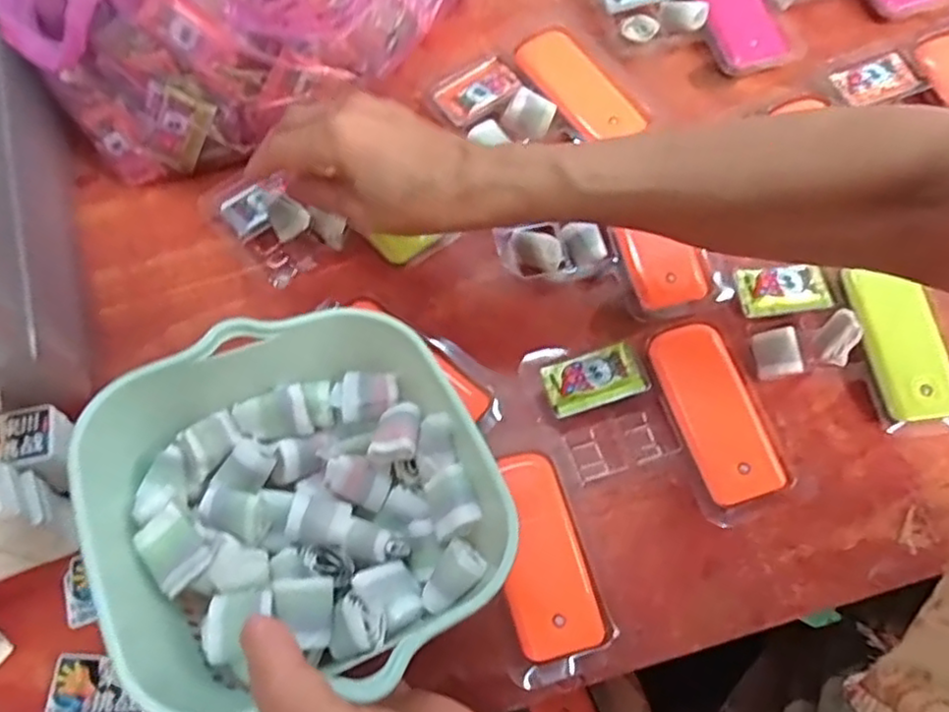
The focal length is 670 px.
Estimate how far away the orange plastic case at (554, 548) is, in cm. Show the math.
Edge pixels: (508, 456), (568, 658)
Actual size: about 11.3 cm
Size in the image = sqrt((568 - 508)^2 + (658 - 456)^2) = 211 px
Depth = focal length * actual size / size in the image = 670 * 11.3 / 211 = 35.9 cm
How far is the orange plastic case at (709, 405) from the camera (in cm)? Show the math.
Edge pixels: (672, 327), (755, 500)
Actual size: about 11.0 cm
Size in the image = sqrt((755 - 672)^2 + (500 - 327)^2) = 192 px
Depth = focal length * actual size / size in the image = 670 * 11.0 / 192 = 38.4 cm
